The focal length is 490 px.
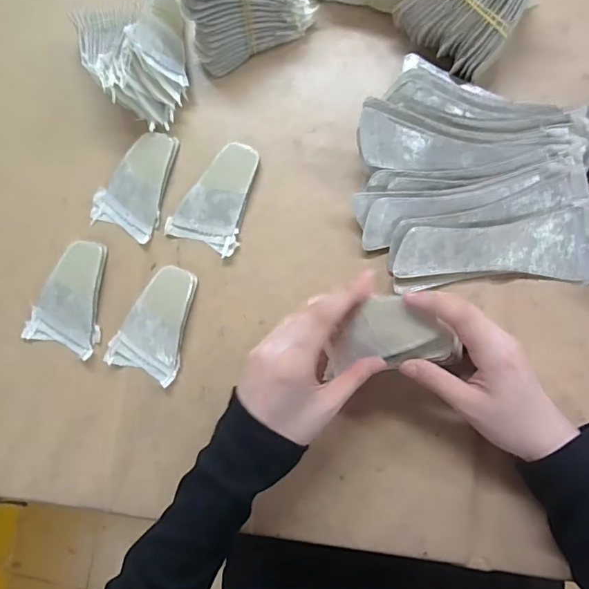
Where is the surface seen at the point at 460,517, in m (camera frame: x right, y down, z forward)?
(0.131, 0.176, 0.376)

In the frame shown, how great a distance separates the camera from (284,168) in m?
0.437

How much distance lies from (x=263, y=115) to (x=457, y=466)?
1.125 ft

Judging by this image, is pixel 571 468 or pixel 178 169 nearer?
pixel 571 468

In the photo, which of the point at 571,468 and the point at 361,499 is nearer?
the point at 571,468

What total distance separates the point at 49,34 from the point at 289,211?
0.949ft

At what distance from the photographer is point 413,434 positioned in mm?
390

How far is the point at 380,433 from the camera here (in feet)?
1.289

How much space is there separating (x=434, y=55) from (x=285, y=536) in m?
0.421

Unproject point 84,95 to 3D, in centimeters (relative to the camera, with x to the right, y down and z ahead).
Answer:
(-19.5, -18.4, 46.3)

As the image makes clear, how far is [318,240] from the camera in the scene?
1.391 feet

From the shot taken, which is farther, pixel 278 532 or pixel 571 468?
pixel 278 532

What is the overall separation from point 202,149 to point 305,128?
0.310 ft

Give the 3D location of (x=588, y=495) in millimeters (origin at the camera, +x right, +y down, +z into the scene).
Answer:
(199, 136, 323)

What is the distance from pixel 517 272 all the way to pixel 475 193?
7.7cm

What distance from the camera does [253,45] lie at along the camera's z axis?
438 mm

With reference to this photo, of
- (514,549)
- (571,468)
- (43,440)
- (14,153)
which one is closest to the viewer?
(571,468)

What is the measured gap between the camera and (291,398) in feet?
1.022

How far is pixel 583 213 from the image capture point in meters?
0.382

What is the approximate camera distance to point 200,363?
0.415 m

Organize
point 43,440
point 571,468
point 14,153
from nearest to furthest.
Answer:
point 571,468, point 43,440, point 14,153

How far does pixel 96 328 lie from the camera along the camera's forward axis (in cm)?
42.9

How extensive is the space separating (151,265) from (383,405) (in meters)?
0.234
